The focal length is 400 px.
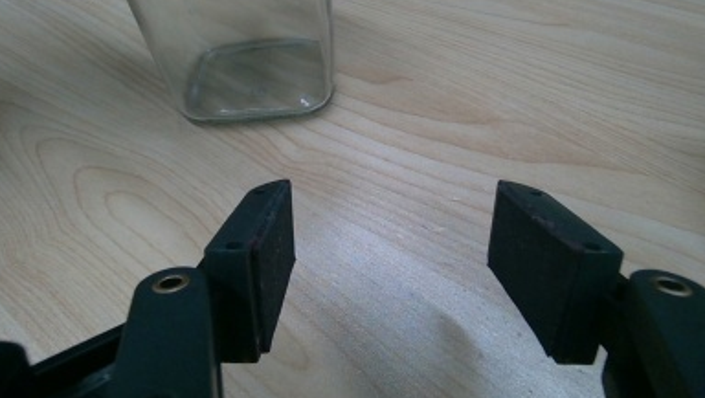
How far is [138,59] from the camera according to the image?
0.209 meters

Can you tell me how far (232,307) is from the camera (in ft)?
0.231

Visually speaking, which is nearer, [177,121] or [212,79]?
[212,79]

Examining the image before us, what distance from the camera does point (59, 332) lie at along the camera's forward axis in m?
0.120

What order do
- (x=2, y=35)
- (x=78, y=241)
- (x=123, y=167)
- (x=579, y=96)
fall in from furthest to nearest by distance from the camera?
(x=2, y=35), (x=579, y=96), (x=123, y=167), (x=78, y=241)

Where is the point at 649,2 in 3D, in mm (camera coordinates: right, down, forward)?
(179, -119, 236)

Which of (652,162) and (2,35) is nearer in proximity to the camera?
(652,162)

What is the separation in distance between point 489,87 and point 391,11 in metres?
0.084

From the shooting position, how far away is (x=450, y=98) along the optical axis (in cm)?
18.5

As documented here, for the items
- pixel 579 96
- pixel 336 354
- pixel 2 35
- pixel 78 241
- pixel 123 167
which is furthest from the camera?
pixel 2 35

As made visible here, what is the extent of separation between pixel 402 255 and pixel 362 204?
26 millimetres

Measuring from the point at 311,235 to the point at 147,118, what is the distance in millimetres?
100

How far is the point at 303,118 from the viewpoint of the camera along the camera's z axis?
178mm

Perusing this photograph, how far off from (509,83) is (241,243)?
0.166 meters

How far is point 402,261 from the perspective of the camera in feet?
0.437

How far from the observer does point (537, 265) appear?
0.266 ft

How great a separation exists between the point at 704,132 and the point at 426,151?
0.121 meters

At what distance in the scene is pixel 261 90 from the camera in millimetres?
164

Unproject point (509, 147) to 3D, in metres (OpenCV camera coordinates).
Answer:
(0.065, -0.021, 0.164)

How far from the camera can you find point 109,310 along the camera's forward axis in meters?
0.124

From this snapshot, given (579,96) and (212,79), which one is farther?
(579,96)

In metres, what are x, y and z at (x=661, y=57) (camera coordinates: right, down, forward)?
(0.160, -0.073, 0.201)

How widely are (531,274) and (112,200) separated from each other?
0.479 feet
